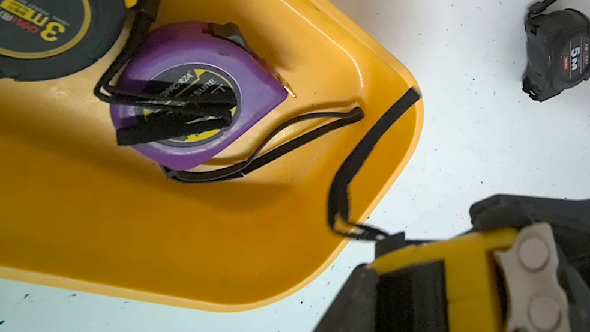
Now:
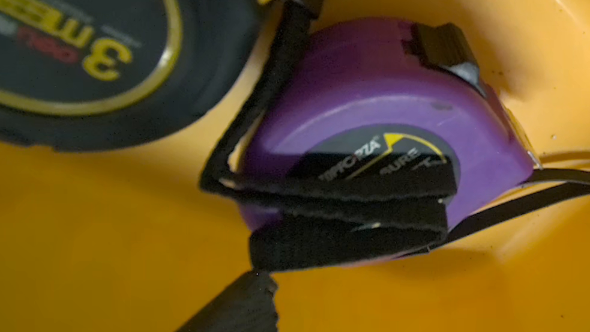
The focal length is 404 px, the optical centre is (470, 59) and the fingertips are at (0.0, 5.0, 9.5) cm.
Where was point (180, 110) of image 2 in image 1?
[84, 55]
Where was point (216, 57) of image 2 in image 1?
[103, 30]
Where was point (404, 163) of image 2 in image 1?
[207, 88]
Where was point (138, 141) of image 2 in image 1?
[62, 74]
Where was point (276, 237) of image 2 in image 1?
[135, 127]
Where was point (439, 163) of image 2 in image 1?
[227, 89]
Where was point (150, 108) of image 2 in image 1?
[69, 55]
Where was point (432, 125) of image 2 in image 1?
[219, 65]
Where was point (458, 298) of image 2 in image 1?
[270, 215]
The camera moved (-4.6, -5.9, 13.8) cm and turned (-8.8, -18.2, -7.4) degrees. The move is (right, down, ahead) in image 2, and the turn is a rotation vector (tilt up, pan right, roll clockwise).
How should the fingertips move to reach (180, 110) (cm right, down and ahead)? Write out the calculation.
Same point in image 1: (84, 55)
Lens distortion: small
Corrected for the turn = (84, 55) rotated by (8.8, 18.2, 7.4) degrees = (279, -34)
Disparity in y = -34 - 110 = -144 px
Pixels from centre = -34 - 59 = -93 px
Depth = (focal length · move down - pixels from centre · move ahead) / disparity = (404 · (-5.9) - (-93) · 13.8) / (-144) = (-2383.6 - (-1283.4)) / (-144) = -1100.2 / (-144) = 7.6 cm
Right of the camera = (x - centre x) · depth / focal length = (180 - 470) · 7.6 / 404 = -5.5 cm
Down from the camera = (y - centre y) · depth / focal length = (110 - 59) · 7.6 / 404 = 1.0 cm
Offset = (right, down, depth) - fingertips = (-5.5, 1.0, 7.6) - (0.0, 5.0, 9.5) = (-5.5, -4.0, -1.9) cm
Between the fingers? no
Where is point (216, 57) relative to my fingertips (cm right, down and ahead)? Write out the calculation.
Same point in image 1: (103, 30)
Lens distortion: small
Corrected for the turn = (103, 30) rotated by (8.8, 18.2, 7.4) degrees = (292, -54)
Disparity in y = -54 - 57 = -111 px
Pixels from centre = -54 - 59 = -113 px
Depth = (focal length · move down - pixels from centre · move ahead) / disparity = (404 · (-5.9) - (-113) · 13.8) / (-111) = (-2383.6 - (-1559.4)) / (-111) = -824.2 / (-111) = 7.4 cm
Right of the camera = (x - centre x) · depth / focal length = (216 - 470) · 7.4 / 404 = -4.7 cm
Down from the camera = (y - centre y) · depth / focal length = (57 - 59) · 7.4 / 404 = 0.0 cm
Offset = (right, down, depth) - fingertips = (-4.7, 0.0, 7.4) - (0.0, 5.0, 9.5) = (-4.7, -5.0, -2.1) cm
Between the fingers? no
